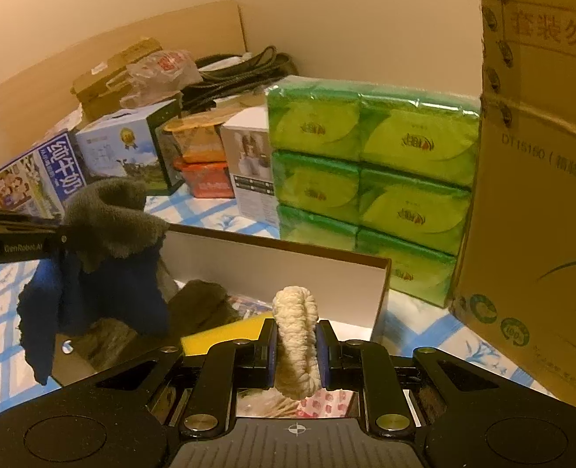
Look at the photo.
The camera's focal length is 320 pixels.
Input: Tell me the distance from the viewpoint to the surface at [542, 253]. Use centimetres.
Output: 22.2 centimetres.
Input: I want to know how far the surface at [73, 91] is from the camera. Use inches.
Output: 43.0 inches.
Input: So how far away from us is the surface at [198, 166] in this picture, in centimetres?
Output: 64.8 centimetres.
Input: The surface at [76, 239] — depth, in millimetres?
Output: 226 millimetres.
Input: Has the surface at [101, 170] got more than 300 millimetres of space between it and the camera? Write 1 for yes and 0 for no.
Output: 1
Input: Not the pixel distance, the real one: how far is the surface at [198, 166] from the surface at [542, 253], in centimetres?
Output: 60.6 centimetres.
